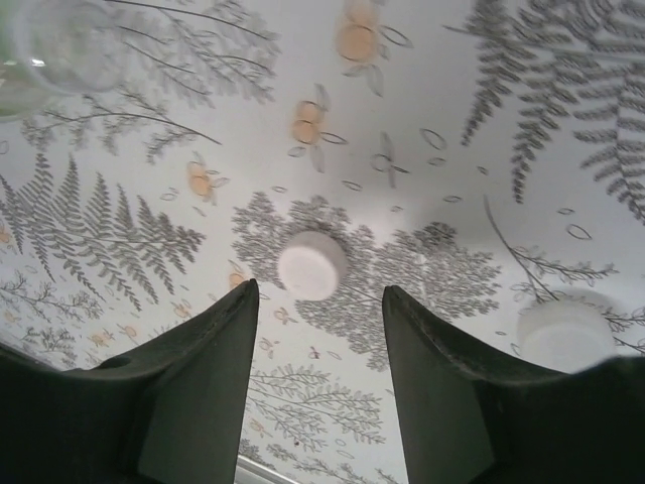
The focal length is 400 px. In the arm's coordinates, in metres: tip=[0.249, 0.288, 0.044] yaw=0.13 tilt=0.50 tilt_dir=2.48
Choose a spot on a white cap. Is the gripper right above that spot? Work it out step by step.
White cap: at (312, 264)
Going straight down, the gripper lands at: (345, 252)
Error right in the picture ~ -0.014 m
Error up in the picture ~ -0.008 m
Picture right, in the arm's axes = (cos(yaw), sin(yaw)) = (cos(0.13), sin(0.13)) = (0.992, 0.130)
Picture up, in the arm's axes = (-sin(yaw), cos(yaw)) = (-0.130, 0.992)
Move = error right * picture right + error up * picture up = -0.014 * (0.992, 0.130) + (-0.008) * (-0.130, 0.992) = (-0.013, -0.010) m
New position = tip + move = (0.249, 0.288) + (-0.013, -0.010) = (0.236, 0.278) m
Distance to move = sqrt((-0.013)**2 + (-0.010)**2) = 0.016 m
Lined up (within 0.02 m)? 0.016 < 0.02, so yes
